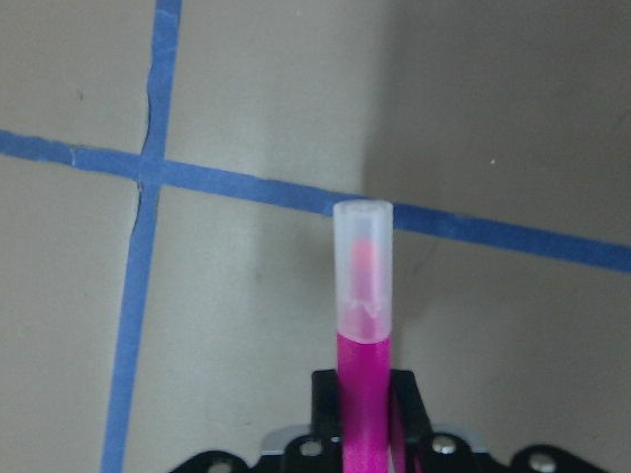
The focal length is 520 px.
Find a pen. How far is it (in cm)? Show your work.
Pixel: (362, 220)
Edge pixels: (337, 342), (390, 342)
Size in pixels = 390 − 337 = 53 px
Physical size ≈ 1.5 cm
Depth = focal length × physical size / size in pixels = 520 × 1.5 / 53 = 14.7 cm
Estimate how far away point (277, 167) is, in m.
0.201
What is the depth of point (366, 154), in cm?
19.7
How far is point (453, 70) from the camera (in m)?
0.190
